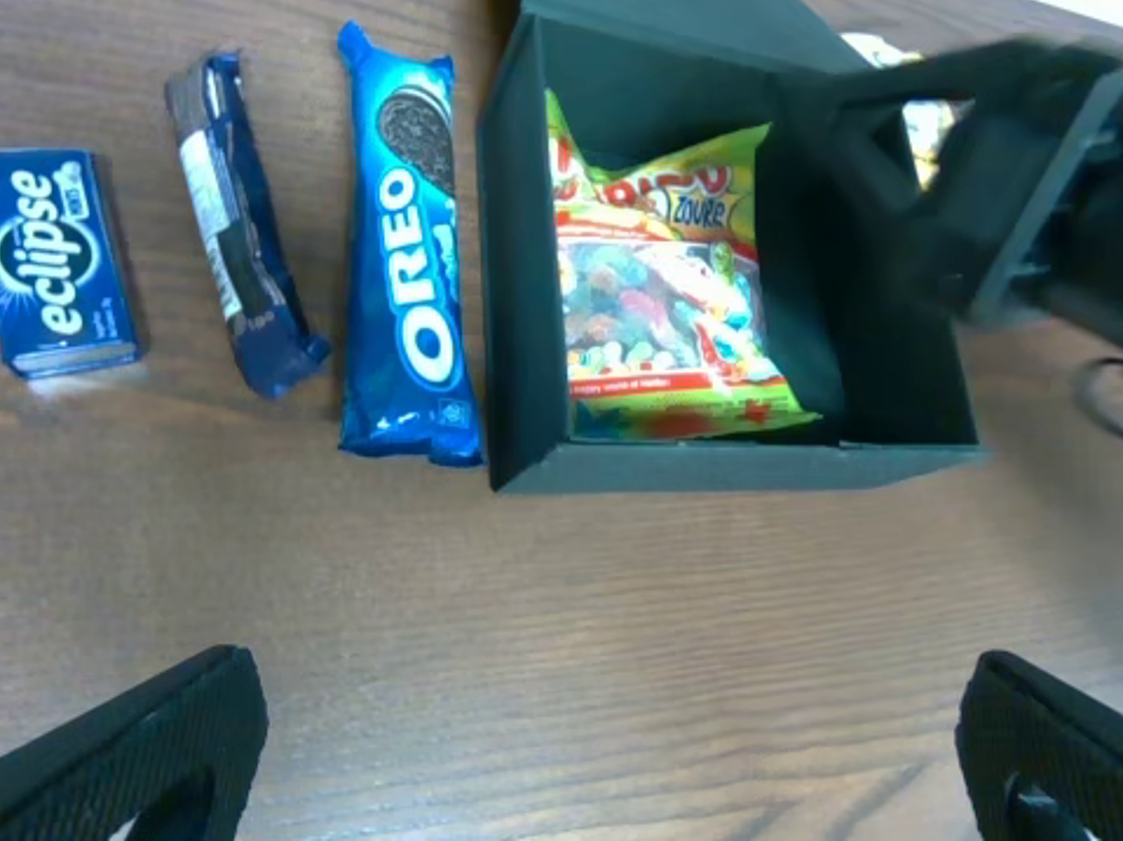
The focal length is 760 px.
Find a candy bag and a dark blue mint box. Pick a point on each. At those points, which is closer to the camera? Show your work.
Candy bag: pixel (676, 380), depth ≈ 34.2 cm
Dark blue mint box: pixel (66, 326), depth ≈ 25.5 cm
Comparison: 25.5 < 34.2
Closer: dark blue mint box
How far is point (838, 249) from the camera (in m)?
0.418
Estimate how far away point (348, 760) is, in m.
0.271
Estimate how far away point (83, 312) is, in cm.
25.8
